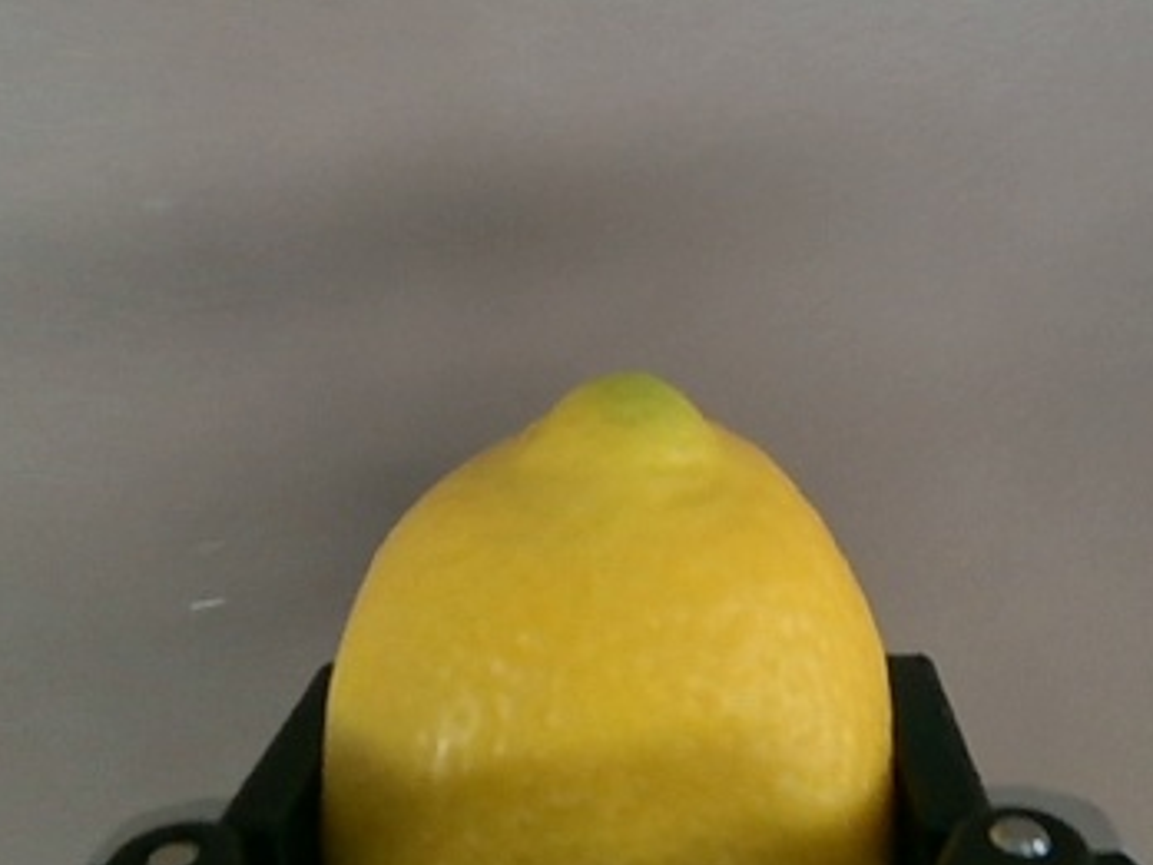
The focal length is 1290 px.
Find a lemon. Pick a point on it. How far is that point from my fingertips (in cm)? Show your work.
Where the fingertips would meet: pixel (626, 714), depth ~ 16.4 cm
Lemon: pixel (611, 737), depth ~ 13.4 cm
Forward = object depth - fingertip depth = 13.4 - 16.4 = -3.0 cm
Right of the fingertips ~ 0.0 cm
Down from the fingertips ~ -0.8 cm
Distance = sqrt(forward**2 + right**2 + down**2) = sqrt((-3.0)**2 + 0.0**2 + (-0.8)**2) = 3.1 cm
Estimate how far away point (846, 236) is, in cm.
28.5
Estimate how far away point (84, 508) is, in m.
0.302
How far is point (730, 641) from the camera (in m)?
0.140
